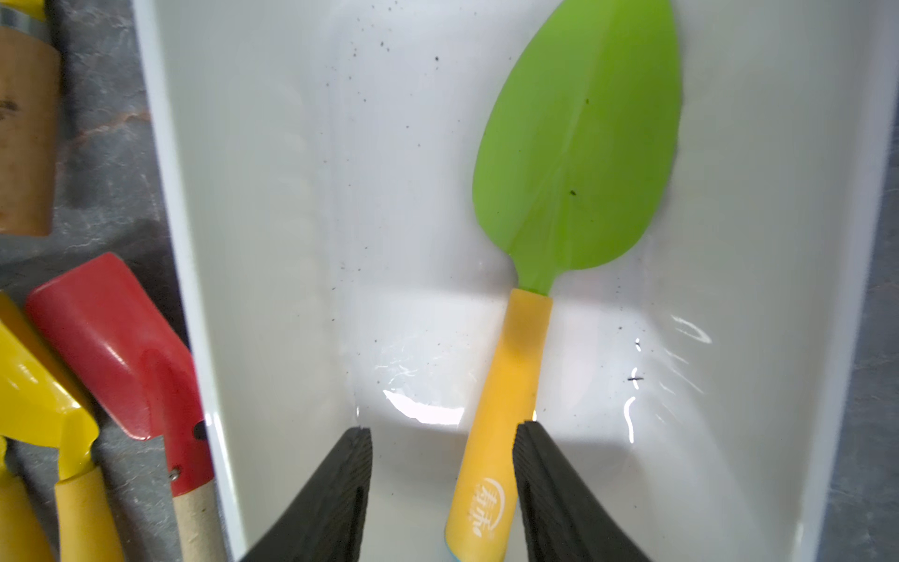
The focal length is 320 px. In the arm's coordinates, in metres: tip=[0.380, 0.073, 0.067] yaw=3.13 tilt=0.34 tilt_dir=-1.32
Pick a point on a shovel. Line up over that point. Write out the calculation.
Shovel: pixel (577, 145)
Going straight down, the gripper lands at: (454, 370)
Offset right in the picture ≈ 0.046 m
Offset up in the picture ≈ 0.092 m
Picture right, in the arm's axes = (cos(yaw), sin(yaw)) = (cos(3.13), sin(3.13)) = (-1.000, 0.012)
Picture up, in the arm's axes = (-sin(yaw), cos(yaw)) = (-0.012, -1.000)
Move = offset right × picture right + offset up × picture up = 0.046 × (-1.000, 0.012) + 0.092 × (-0.012, -1.000) = (-0.047, -0.091) m
Target = tip + move = (0.380, 0.073) + (-0.047, -0.091) = (0.333, -0.018) m
Distance to move = √((-0.047)² + (-0.091)²) = 0.102 m
Already lined up (within 0.02 m)? 0.102 ≥ 0.02, so no
